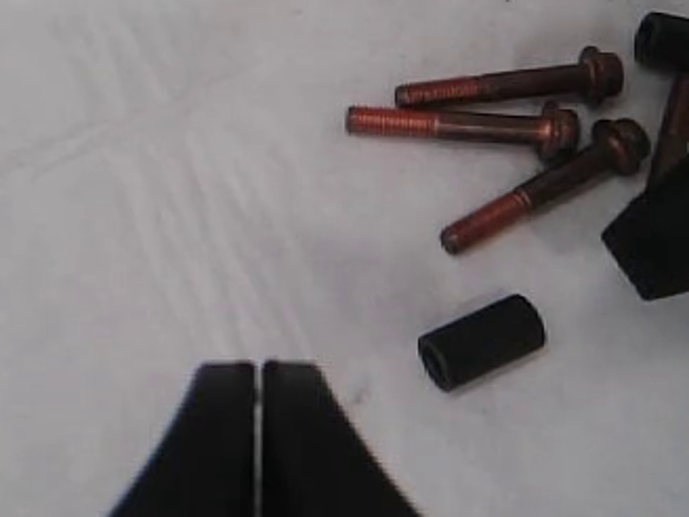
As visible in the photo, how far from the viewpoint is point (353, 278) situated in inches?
12.38

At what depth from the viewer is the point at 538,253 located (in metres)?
0.327

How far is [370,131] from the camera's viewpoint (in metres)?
0.326

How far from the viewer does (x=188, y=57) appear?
325 millimetres

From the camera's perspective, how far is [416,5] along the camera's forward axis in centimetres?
34.4

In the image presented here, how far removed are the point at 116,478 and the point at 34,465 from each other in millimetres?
23

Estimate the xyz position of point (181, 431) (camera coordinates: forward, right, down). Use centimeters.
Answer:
(9.8, -1.5, 1.6)

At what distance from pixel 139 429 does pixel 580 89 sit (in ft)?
0.573

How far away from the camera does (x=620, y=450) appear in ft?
1.034

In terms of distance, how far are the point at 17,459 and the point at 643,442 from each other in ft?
0.584

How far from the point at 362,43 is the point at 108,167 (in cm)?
9.3

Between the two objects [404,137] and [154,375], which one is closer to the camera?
[154,375]

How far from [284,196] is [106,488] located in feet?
0.325

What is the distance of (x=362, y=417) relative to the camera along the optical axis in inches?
11.97

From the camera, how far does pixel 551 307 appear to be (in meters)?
0.323

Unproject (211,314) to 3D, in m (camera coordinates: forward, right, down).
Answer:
(0.304, -0.039, 0.016)

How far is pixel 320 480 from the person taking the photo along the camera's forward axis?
0.091 meters

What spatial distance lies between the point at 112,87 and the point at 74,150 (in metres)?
0.024

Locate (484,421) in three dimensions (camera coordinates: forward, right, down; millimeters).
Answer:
(310, 40, 46)

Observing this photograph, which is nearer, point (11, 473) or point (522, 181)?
point (11, 473)

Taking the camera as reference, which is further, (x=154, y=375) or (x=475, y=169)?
(x=475, y=169)
